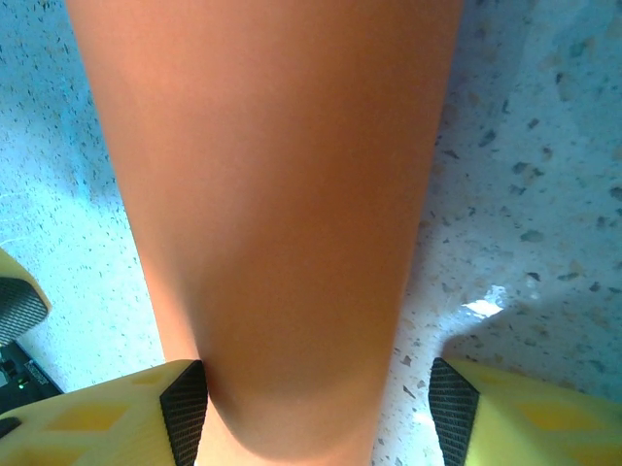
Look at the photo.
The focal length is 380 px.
The distance between the lens and the surface at (461, 438) is 75 millimeters.
The distance between the lens and the surface at (213, 202) is 67 millimeters.
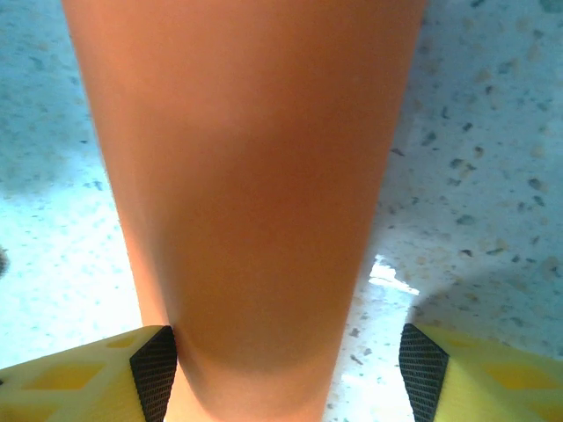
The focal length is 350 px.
The distance between the lens and the surface at (482, 152) is 72 millimeters.
The distance between the lens and the surface at (118, 401) is 63 millimeters.
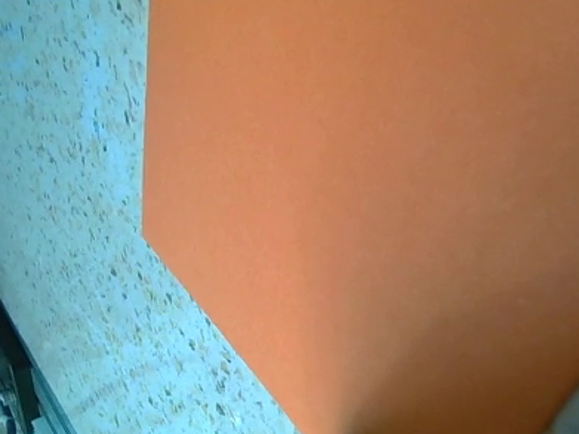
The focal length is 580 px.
The distance between the lens and the surface at (402, 76) is 65 millimeters.
The distance between the lens and the surface at (58, 83) is 165 millimeters.
